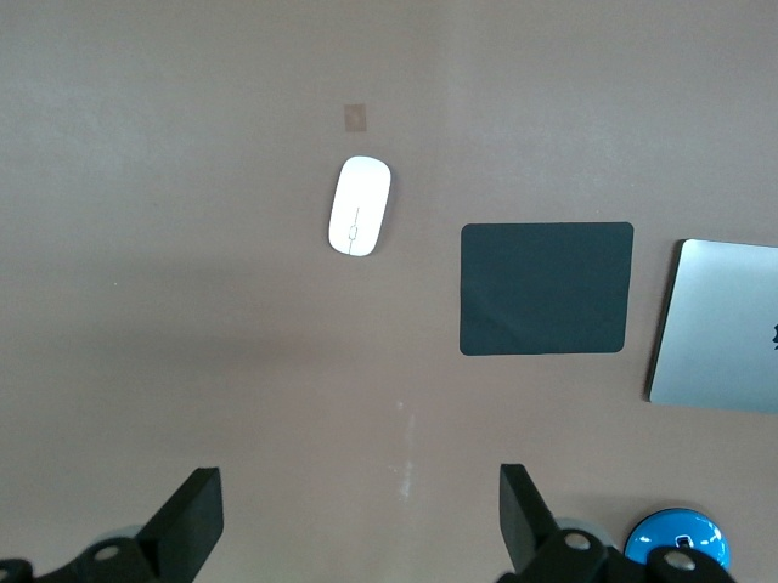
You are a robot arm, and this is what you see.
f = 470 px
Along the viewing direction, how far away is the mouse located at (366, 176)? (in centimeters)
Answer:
54.2 centimeters from the camera.
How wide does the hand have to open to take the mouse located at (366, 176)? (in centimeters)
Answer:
About 5.8 centimeters.
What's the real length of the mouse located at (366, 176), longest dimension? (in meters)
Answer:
0.116 meters end to end.
